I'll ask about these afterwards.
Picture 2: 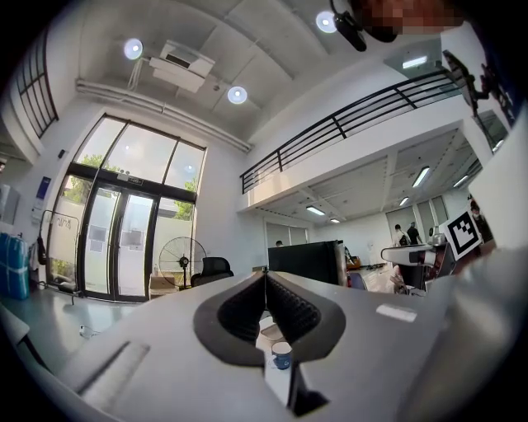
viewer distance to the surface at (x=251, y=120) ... 13.3 ft
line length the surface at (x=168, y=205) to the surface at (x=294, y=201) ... 11.2 ft
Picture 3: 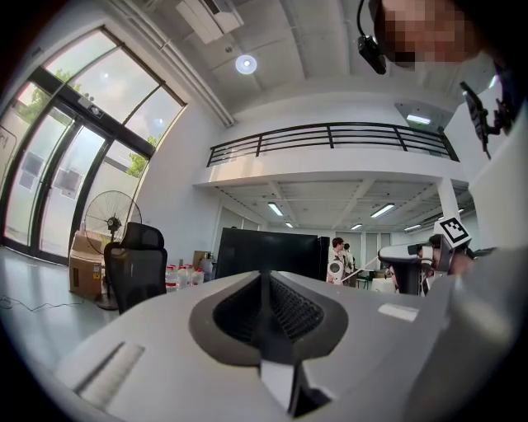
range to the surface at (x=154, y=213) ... 6.8 ft
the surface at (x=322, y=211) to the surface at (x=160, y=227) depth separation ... 6.4 ft
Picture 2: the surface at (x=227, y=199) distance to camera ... 11.6 ft
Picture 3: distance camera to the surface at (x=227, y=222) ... 13.9 ft
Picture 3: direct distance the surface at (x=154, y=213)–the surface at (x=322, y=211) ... 15.7 ft
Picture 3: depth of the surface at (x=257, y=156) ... 7.6 ft
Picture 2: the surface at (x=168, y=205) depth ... 8.4 ft
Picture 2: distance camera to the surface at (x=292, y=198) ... 11.2 ft
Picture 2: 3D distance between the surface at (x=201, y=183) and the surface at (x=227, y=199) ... 2.8 ft
